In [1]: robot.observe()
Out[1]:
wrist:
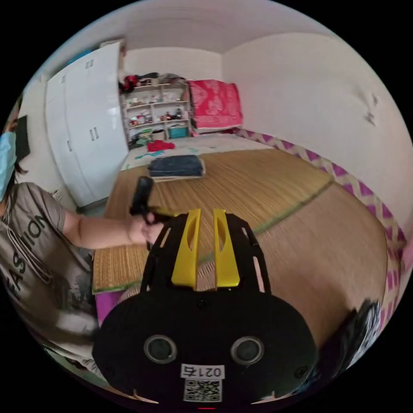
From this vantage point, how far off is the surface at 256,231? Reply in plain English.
Its depth is about 64.4 centimetres.
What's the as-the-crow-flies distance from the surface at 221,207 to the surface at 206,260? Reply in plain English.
37.3 centimetres or so.
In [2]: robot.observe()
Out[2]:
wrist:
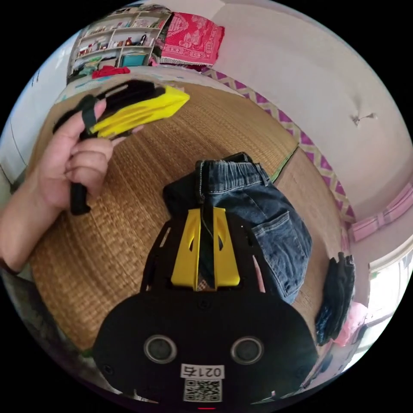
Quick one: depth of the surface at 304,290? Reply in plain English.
Roughly 44.0 centimetres.
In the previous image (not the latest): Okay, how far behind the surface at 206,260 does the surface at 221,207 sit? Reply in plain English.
The surface at 221,207 is 26.4 centimetres farther back.
